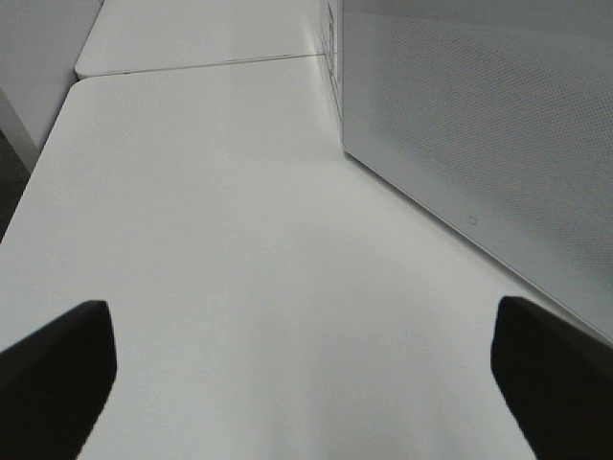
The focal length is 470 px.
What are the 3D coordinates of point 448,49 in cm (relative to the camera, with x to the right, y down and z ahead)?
(10.3, -11.4, 33.9)

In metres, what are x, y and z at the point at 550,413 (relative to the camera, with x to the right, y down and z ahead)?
(0.051, 0.042, 0.099)

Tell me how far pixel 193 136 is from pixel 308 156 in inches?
5.78

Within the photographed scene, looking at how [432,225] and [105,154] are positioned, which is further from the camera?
[105,154]

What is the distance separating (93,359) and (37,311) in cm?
36.8

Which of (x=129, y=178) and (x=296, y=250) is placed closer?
(x=296, y=250)

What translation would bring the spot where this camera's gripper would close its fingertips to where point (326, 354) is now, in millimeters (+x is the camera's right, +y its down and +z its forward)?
(17, 83, 256)

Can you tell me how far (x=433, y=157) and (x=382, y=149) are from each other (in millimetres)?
67

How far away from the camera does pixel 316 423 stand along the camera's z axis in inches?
13.43

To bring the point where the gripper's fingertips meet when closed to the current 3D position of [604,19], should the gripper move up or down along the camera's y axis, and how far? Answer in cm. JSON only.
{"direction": "up", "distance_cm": 13.0}

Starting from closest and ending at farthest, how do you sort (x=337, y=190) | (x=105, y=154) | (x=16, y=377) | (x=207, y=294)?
1. (x=16, y=377)
2. (x=207, y=294)
3. (x=337, y=190)
4. (x=105, y=154)

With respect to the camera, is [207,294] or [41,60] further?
[41,60]

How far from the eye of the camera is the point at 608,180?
29.2 cm

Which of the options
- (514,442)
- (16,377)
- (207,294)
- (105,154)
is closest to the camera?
(16,377)

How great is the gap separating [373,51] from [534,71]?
0.149 m

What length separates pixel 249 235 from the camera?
1.522ft

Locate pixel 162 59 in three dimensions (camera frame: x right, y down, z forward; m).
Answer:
(-0.209, -0.219, 0.699)

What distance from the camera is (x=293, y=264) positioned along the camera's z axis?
43.7cm

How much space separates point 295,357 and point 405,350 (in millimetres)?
87

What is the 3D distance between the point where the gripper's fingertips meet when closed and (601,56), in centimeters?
23.9

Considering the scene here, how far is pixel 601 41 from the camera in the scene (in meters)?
0.253

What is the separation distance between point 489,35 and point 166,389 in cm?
34.1

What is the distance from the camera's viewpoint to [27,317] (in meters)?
0.417

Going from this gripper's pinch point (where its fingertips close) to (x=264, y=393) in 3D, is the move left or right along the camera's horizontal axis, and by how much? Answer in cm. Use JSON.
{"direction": "left", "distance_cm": 3.0}

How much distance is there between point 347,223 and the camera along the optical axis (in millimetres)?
466

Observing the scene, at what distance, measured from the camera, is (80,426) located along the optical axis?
0.341 ft

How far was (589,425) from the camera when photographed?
0.086 metres
